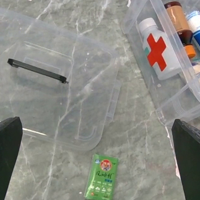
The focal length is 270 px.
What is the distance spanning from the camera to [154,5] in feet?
1.12

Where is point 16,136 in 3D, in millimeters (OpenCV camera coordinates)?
(-45, 20, 146)

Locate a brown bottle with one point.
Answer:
(176, 18)

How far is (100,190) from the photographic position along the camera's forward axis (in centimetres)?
34.4

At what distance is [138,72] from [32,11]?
19.9 centimetres

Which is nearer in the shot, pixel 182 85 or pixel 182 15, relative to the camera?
pixel 182 85

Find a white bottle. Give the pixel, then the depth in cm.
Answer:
(158, 48), 38.2 cm

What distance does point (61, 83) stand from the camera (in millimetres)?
401

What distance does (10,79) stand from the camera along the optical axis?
1.264 feet

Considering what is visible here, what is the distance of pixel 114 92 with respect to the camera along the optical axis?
16.41 inches

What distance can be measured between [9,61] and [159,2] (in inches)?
8.29

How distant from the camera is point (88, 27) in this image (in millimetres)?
447

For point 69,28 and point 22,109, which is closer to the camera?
point 22,109

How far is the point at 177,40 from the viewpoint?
328mm

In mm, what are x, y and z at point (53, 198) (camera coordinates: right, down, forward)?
(-59, 126, 346)

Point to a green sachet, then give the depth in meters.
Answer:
(102, 177), 0.350 meters

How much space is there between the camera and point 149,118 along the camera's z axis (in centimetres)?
41.5

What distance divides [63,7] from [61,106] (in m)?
0.18

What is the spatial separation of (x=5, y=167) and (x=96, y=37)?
0.34m
